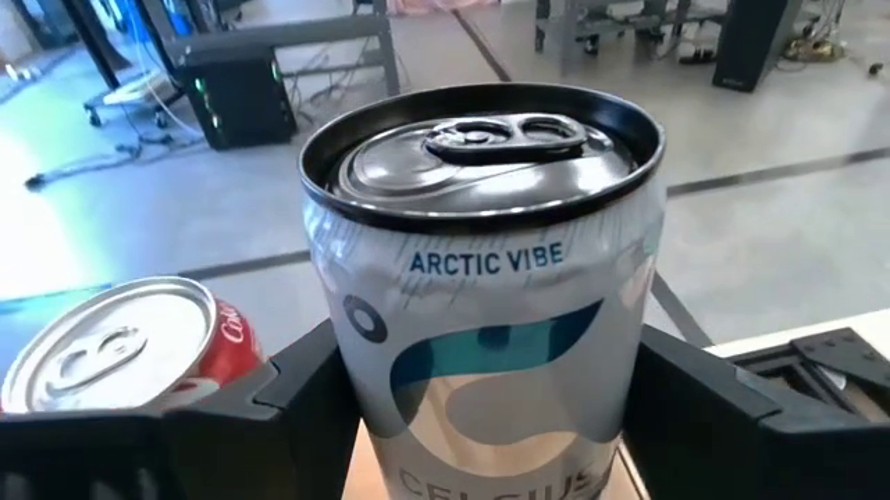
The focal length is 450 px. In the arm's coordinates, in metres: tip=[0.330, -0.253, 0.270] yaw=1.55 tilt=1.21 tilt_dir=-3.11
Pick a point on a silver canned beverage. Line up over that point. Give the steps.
Silver canned beverage: pixel (483, 217)
Where the gripper would land: (500, 327)
Gap right in the picture: about 0.000 m
Gap up in the picture: about -0.025 m, after correcting for the viewing angle (in raw pixels, the point is above the landing spot)
Picture right, in the arm's axes = (cos(yaw), sin(yaw)) = (cos(1.55), sin(1.55)) = (0.021, 1.000)
Picture up, in the arm's axes = (-sin(yaw), cos(yaw)) = (-1.000, 0.021)
Move = gap right * picture right + gap up * picture up = 0.000 * (0.021, 1.000) + (-0.025) * (-1.000, 0.021) = (0.025, -0.001) m
Goal = tip + move = (0.330, -0.253) + (0.025, -0.001) = (0.355, -0.254) m
Distance to move = sqrt(0.025^2 + (-0.001)^2) = 0.025 m
Lined up already (within 0.02 m)? 0.025 >= 0.02, so no
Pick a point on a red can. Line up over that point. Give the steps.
Red can: pixel (153, 345)
Where the gripper would land: (500, 327)
Gap right in the picture: about -0.100 m
Gap up in the picture: about 0.009 m, after correcting for the viewing angle (in raw pixels, the point is below the landing spot)
Picture right, in the arm's axes = (cos(yaw), sin(yaw)) = (cos(1.55), sin(1.55)) = (0.021, 1.000)
Picture up, in the arm's axes = (-sin(yaw), cos(yaw)) = (-1.000, 0.021)
Move = gap right * picture right + gap up * picture up = -0.100 * (0.021, 1.000) + 0.009 * (-1.000, 0.021) = (-0.011, -0.100) m
Goal = tip + move = (0.330, -0.253) + (-0.011, -0.100) = (0.319, -0.353) m
Distance to move = sqrt((-0.011)^2 + (-0.100)^2) = 0.101 m
Lined up already (within 0.02 m)? 0.101 >= 0.02, so no
